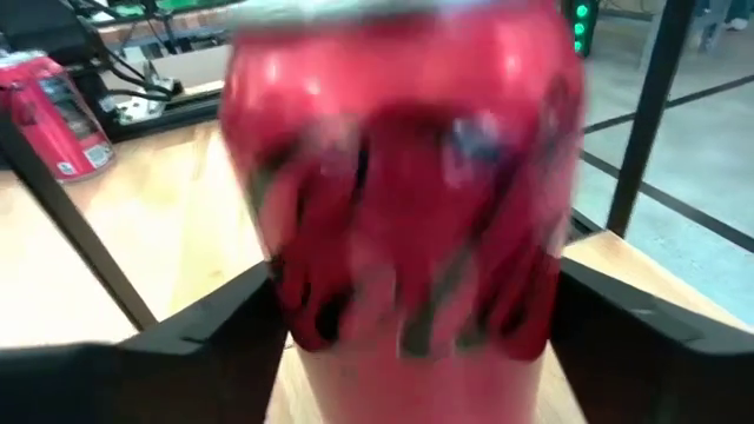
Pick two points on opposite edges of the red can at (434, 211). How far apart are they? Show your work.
Actual size ~ 6.0 cm
Endpoints: (251, 211), (569, 211)
Apparent size = 569 - 251 = 318 px
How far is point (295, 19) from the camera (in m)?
0.06
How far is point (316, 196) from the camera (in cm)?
6.3
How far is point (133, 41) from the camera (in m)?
1.56
